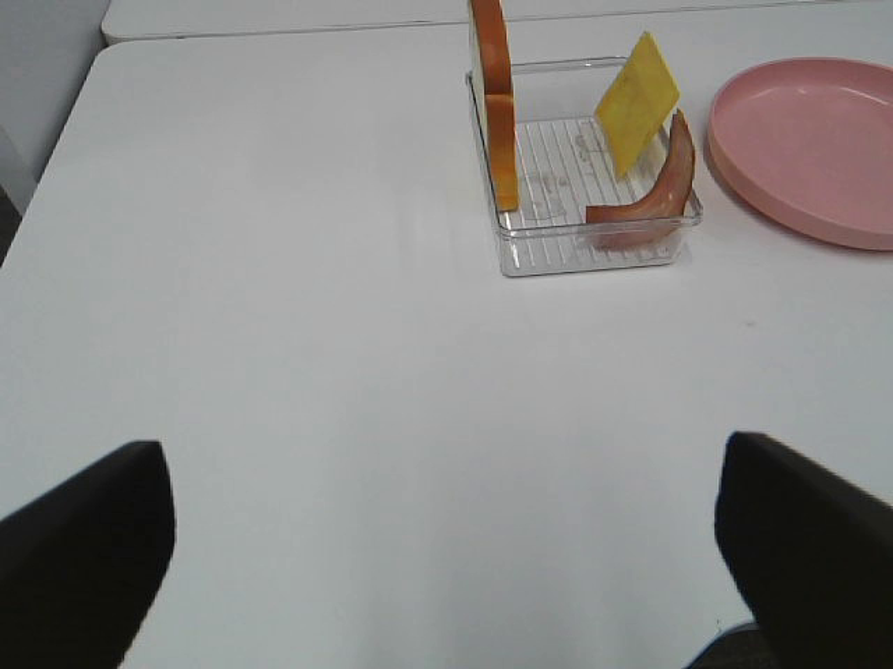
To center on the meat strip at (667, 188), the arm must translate right.
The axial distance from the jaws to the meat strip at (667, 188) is 14.2 inches.
